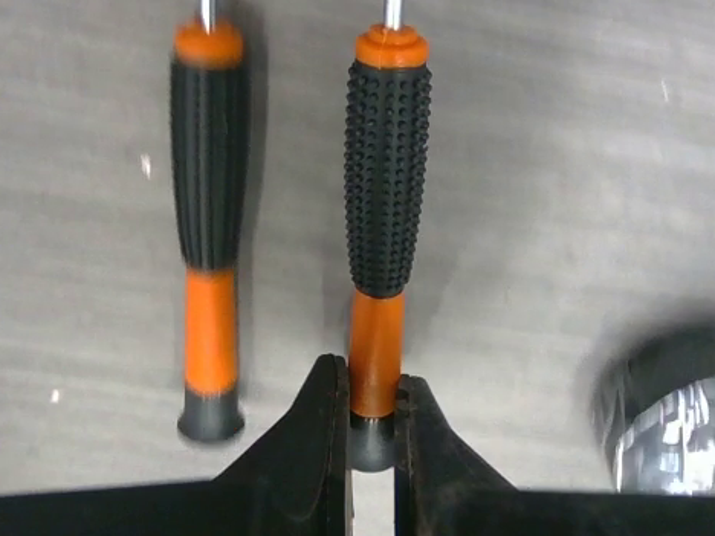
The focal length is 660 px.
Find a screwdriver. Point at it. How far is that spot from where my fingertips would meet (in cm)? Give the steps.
Where the fingertips would meet: at (378, 388), depth ~ 14.9 cm
Screwdriver: at (210, 83), depth ~ 10.8 cm
Ahead = object depth - fingertip depth = 10.8 - 14.9 = -4.1 cm
Right of the fingertips ~ -2.7 cm
Down from the fingertips ~ -5.5 cm
Straight-line distance = sqrt(ahead**2 + right**2 + down**2) = sqrt((-4.1)**2 + (-2.7)**2 + (-5.5)**2) = 7.4 cm
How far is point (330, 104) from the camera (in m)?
0.121
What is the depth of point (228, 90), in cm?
11.0
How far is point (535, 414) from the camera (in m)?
0.173
